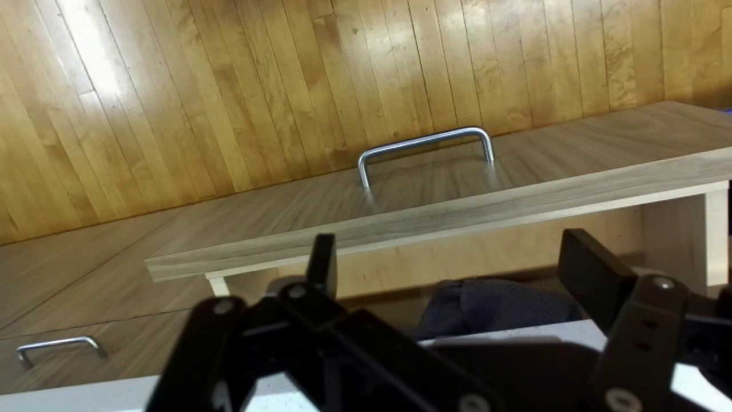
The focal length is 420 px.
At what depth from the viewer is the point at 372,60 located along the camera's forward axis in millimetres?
1004

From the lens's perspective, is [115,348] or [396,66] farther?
[396,66]

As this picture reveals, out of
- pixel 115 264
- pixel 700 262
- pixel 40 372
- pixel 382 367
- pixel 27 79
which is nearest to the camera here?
pixel 382 367

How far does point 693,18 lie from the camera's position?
88.2 centimetres

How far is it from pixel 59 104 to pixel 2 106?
0.193 metres

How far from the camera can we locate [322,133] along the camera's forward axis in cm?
108.4

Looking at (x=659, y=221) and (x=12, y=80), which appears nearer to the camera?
(x=659, y=221)

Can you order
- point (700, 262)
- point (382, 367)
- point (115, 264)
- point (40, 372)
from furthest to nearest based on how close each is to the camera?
point (115, 264) > point (40, 372) > point (700, 262) > point (382, 367)

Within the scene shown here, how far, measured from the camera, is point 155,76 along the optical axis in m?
1.148

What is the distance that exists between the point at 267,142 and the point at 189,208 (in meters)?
0.276

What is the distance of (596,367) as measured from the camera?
7.9 centimetres

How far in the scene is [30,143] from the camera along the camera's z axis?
128.1cm

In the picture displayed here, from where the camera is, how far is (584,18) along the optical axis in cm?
90.9

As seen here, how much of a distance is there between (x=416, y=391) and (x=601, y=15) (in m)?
1.062

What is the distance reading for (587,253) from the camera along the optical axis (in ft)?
0.462

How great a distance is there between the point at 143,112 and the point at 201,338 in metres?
1.279

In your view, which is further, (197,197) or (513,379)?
(197,197)

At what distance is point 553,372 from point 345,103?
100.8 centimetres

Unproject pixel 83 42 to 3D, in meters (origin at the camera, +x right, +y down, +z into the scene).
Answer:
(-0.785, -0.452, 1.156)

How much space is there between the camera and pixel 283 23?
3.318 ft

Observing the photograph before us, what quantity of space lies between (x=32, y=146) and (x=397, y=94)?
113.0 cm

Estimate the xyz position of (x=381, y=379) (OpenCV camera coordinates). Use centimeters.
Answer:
(0.2, 3.3, 8.1)

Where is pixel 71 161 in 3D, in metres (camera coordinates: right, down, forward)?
(-0.906, -0.135, 1.280)
